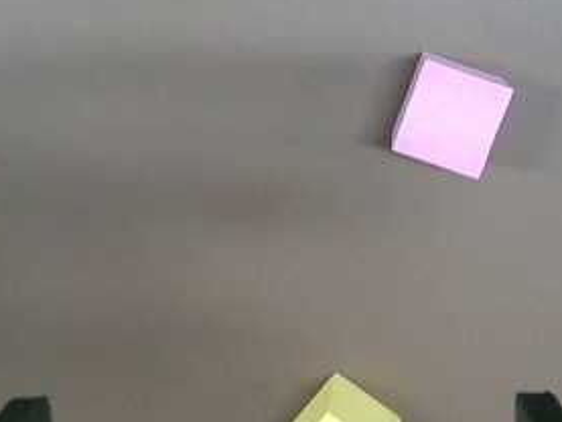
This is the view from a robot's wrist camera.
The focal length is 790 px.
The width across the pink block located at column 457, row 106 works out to 6 cm.
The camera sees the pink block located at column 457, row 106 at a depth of 49 cm.
